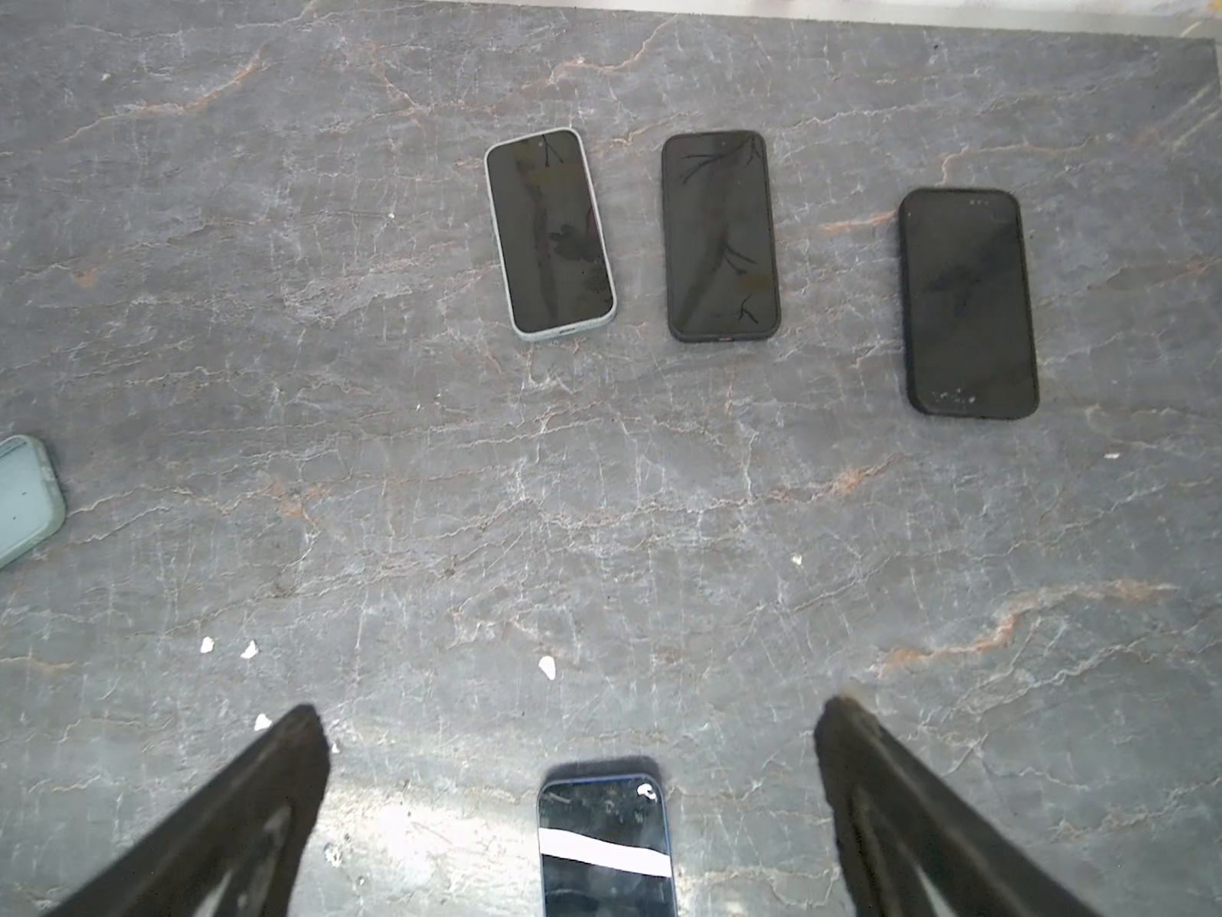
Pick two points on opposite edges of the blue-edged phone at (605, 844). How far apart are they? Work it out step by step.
Actual size ≈ 7.1 cm
Edge pixels: (539, 845), (669, 844)
Size in the image = √((669 - 539)² + (845 - 844)²) = 130 px
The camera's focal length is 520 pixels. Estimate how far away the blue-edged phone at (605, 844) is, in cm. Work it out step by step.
Distance = focal length · actual size / size in the image = 520 · 7.1 / 130 = 28.4 cm
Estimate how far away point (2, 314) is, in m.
0.402
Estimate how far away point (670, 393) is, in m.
0.348
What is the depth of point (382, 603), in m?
0.330
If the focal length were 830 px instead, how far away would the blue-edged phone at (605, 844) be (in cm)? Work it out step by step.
Distance = focal length · actual size / size in the image = 830 · 7.1 / 130 = 45.3 cm
